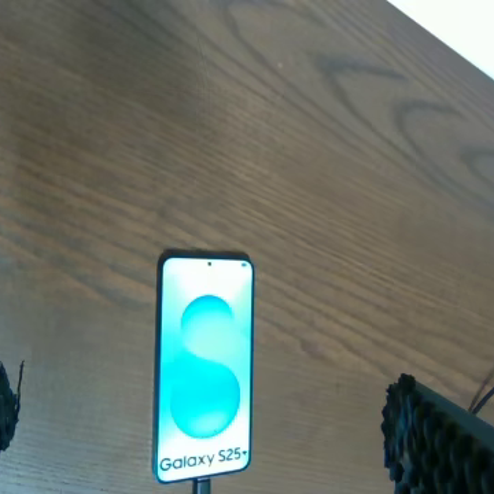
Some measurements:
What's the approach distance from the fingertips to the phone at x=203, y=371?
About 17.6cm.
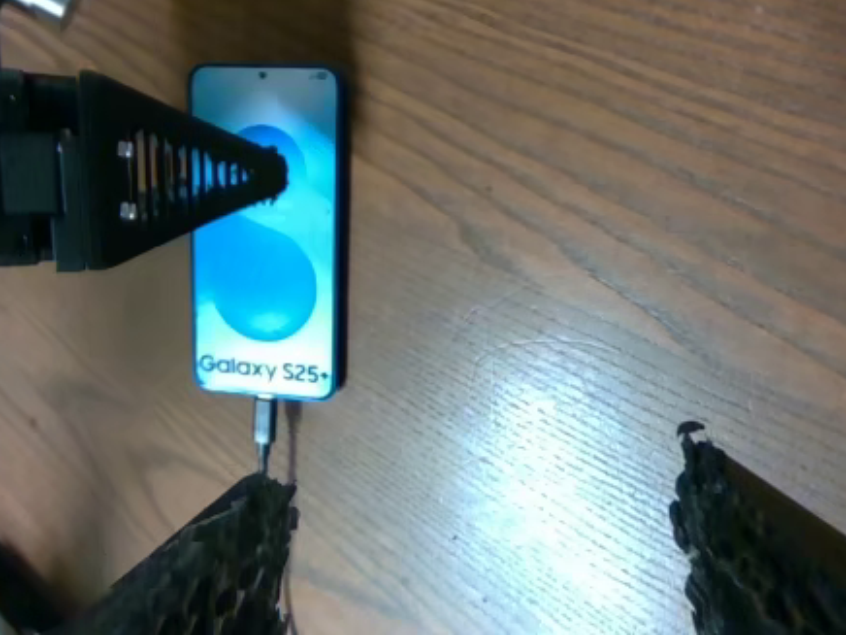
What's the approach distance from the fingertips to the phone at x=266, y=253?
About 20.6cm.
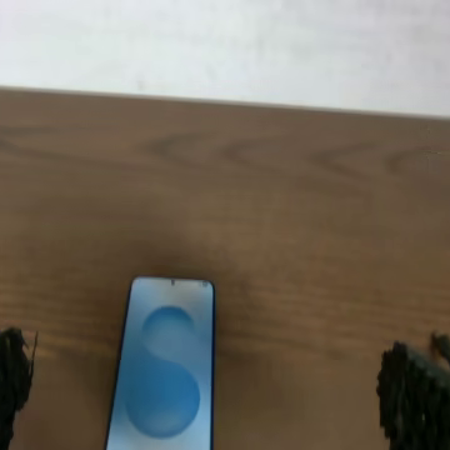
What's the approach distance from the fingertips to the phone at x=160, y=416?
About 12.9cm.
